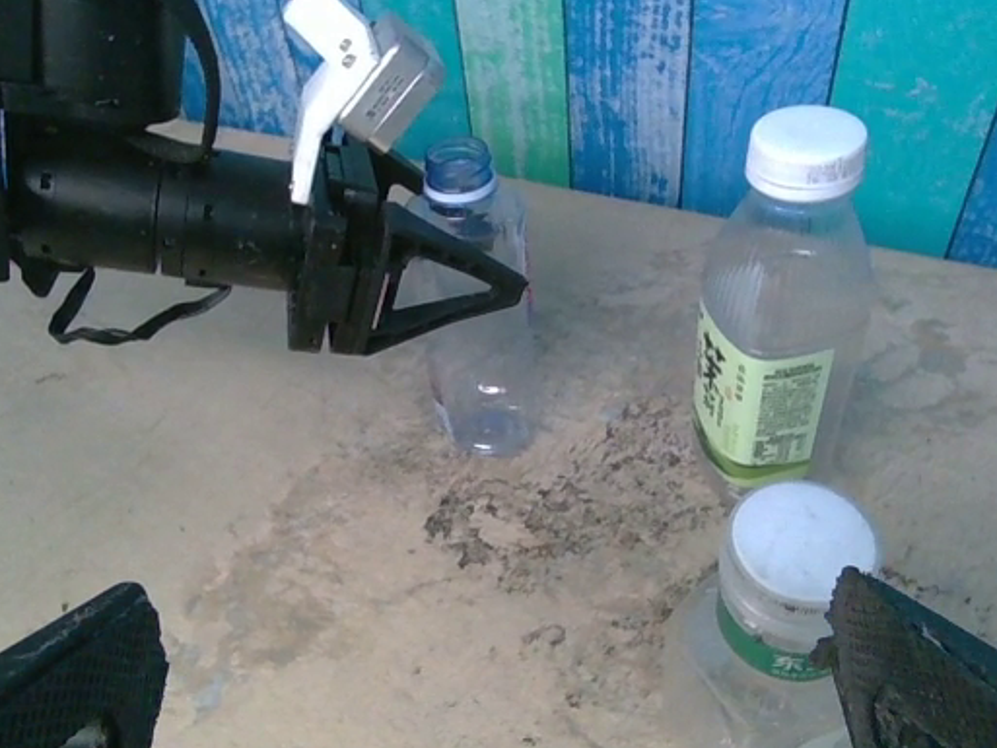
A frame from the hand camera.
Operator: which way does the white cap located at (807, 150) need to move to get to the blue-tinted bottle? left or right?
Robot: left
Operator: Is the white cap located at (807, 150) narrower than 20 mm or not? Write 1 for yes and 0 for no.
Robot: 0
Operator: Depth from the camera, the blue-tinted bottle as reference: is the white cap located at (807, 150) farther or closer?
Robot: closer
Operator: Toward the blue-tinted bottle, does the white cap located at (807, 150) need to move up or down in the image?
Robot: down
